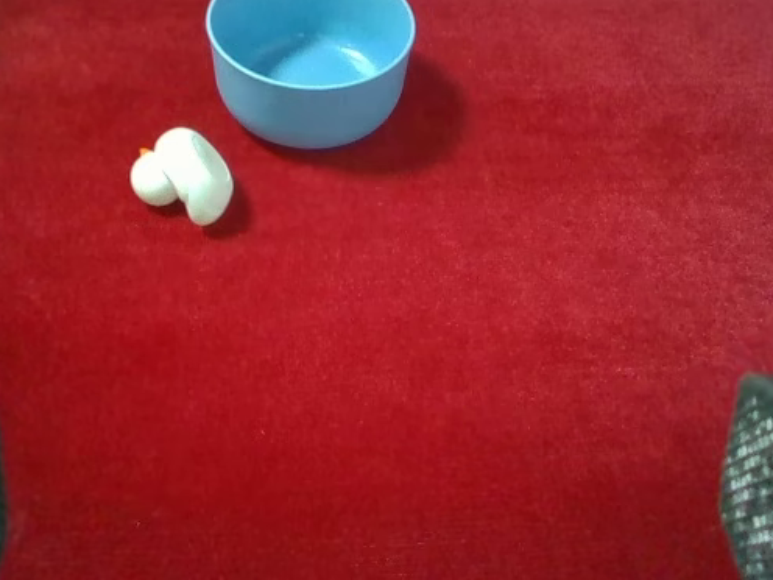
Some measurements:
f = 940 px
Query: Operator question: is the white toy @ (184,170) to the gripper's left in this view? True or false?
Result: true
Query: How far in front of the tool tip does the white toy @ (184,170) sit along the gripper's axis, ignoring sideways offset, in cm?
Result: 34.4 centimetres
